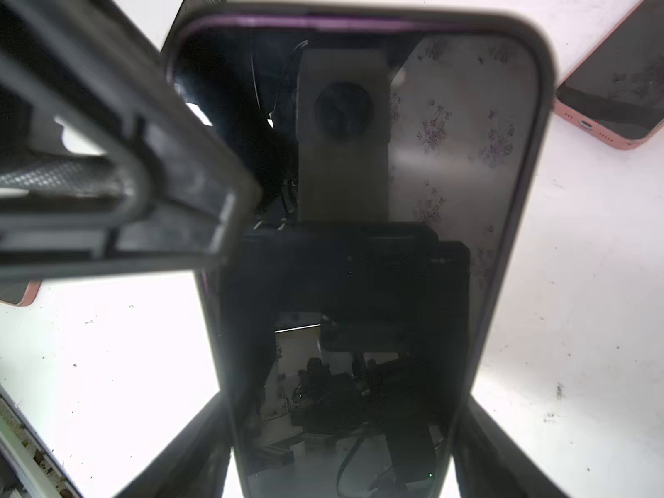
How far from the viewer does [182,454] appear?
6.6cm

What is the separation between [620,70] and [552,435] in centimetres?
26.3

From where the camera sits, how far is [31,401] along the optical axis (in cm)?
30.8

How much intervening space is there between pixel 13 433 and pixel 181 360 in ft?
0.708

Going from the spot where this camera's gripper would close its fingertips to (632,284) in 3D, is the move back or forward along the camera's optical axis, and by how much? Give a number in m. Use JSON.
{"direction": "forward", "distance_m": 0.091}

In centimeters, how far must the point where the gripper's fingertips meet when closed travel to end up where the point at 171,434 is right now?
23.9

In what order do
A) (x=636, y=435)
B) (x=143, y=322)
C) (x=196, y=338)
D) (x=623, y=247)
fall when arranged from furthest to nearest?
(x=143, y=322) → (x=196, y=338) → (x=623, y=247) → (x=636, y=435)

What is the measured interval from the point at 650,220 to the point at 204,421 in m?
0.291

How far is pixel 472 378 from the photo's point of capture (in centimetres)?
7.9

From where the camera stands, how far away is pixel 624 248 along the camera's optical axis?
19.1cm

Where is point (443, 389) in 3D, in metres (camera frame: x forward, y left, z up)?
(0.079, -0.032, -0.037)

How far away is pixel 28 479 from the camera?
0.285 m

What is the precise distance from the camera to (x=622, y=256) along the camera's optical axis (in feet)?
0.626

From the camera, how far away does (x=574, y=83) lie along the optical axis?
22.2 centimetres

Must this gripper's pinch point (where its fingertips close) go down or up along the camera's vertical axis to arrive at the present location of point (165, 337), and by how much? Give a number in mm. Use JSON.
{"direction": "down", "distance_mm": 32}

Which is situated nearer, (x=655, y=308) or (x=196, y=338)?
(x=655, y=308)

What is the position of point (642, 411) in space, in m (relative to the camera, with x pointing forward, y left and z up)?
(0.169, -0.193, -0.095)

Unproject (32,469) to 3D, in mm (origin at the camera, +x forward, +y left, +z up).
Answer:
(288, 297, -204)

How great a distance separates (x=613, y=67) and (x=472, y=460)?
30.1 centimetres

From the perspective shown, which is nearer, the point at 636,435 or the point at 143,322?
the point at 636,435

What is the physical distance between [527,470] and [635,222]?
22.7cm

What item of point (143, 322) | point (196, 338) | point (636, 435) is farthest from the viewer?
point (143, 322)

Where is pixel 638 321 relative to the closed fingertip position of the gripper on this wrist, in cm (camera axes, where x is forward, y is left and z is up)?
(8.5, -20.1, 0.5)

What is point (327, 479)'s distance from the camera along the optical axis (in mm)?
87

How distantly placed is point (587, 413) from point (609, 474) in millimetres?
31

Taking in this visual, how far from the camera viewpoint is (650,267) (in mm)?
184
